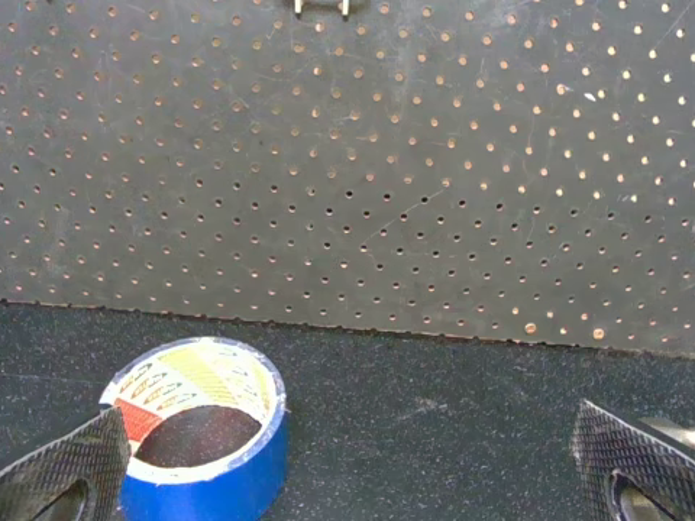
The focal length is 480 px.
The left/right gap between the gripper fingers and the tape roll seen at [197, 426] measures 9 cm left.
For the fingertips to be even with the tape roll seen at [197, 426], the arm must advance 12 cm.
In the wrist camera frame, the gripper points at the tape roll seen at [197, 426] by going down.
